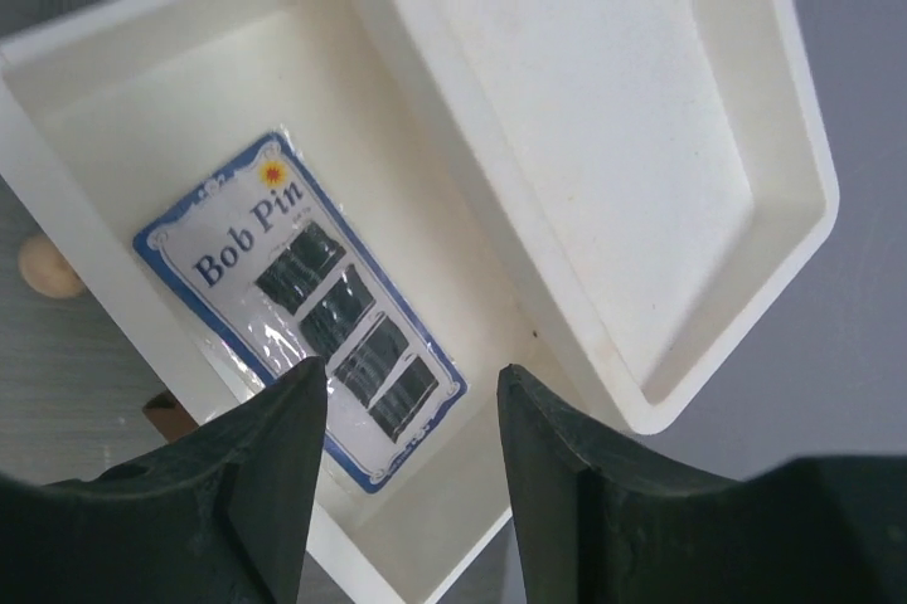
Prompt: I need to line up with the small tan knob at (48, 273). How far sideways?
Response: Left: 19.6 cm

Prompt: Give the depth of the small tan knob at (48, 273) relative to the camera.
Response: Approx. 28.8 cm

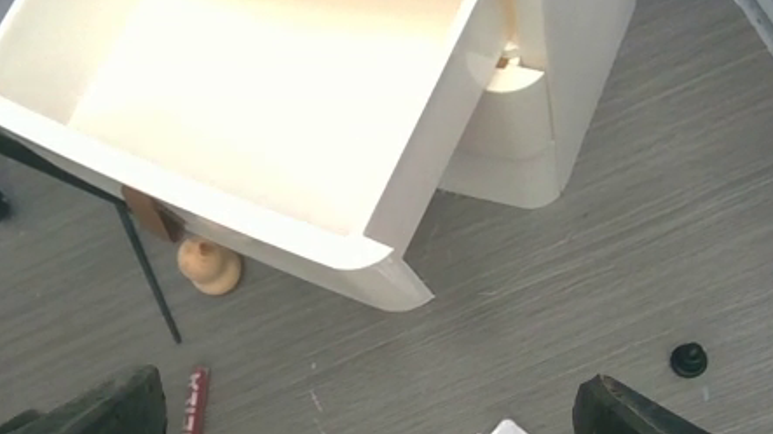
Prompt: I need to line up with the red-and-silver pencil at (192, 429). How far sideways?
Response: Left: 12.9 cm

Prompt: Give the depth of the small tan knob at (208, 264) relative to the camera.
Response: Approx. 52.8 cm

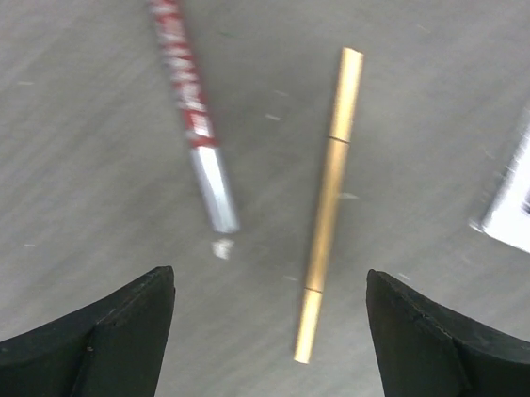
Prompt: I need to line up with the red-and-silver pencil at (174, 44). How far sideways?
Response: Left: 4.1 cm

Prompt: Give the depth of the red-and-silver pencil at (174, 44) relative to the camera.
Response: Approx. 17.5 cm

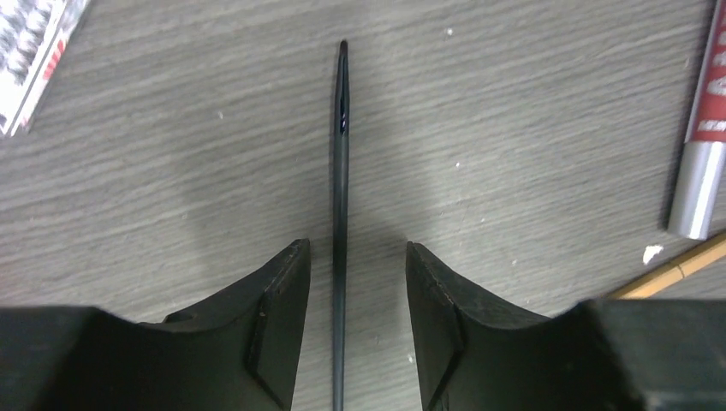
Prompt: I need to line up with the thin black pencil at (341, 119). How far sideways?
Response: Left: 0.6 cm

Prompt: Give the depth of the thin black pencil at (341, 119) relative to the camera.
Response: Approx. 14.6 cm

